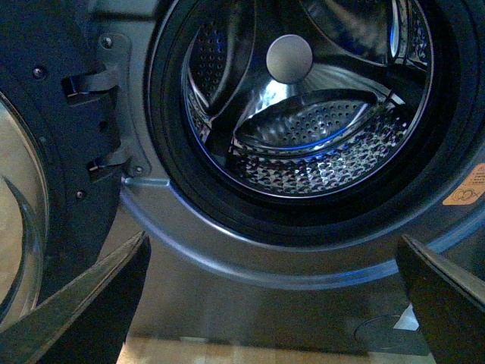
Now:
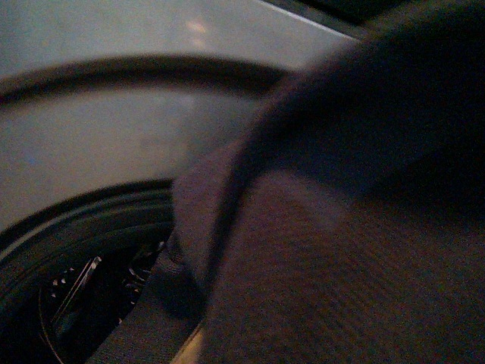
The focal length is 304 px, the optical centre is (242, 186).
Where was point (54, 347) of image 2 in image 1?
on the gripper
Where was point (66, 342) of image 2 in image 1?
on the gripper
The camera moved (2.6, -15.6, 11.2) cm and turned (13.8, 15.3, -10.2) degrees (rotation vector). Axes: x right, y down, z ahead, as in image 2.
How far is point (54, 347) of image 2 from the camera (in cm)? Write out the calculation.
Match in image 1: it moves with the camera, so can't triangulate
Estimated depth ≈ 6.0 cm
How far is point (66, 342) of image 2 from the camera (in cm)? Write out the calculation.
Match in image 1: it moves with the camera, so can't triangulate
Estimated depth ≈ 6.4 cm
